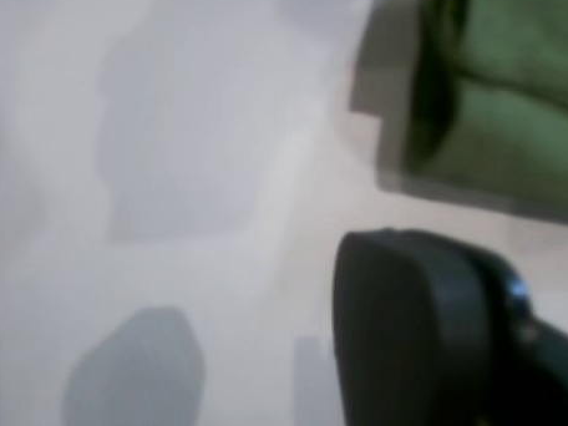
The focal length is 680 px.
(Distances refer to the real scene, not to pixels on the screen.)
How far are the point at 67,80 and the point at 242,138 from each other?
0.043 metres

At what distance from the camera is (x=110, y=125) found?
15.9cm

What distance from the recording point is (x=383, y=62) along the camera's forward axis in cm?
17.8

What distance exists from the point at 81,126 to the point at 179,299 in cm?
4.7

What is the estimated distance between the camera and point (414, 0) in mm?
182

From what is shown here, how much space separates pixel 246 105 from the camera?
6.62 inches

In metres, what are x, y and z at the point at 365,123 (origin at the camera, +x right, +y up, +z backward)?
(0.018, 0.021, -0.176)

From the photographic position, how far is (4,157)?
0.499 feet

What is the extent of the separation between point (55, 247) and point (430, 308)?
0.103 metres

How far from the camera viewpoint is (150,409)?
0.155m

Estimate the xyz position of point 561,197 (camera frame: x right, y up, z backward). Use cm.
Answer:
(6.4, 0.3, -17.9)

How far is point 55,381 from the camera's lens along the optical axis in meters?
0.150

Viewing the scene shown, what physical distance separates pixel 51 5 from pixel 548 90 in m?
0.114

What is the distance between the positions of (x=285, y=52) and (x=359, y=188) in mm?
37

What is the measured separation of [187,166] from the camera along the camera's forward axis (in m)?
0.163

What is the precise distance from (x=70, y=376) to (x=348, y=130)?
0.089 meters

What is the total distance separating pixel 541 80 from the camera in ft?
0.551

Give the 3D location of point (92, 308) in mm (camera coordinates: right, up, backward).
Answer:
(-45, -22, -154)
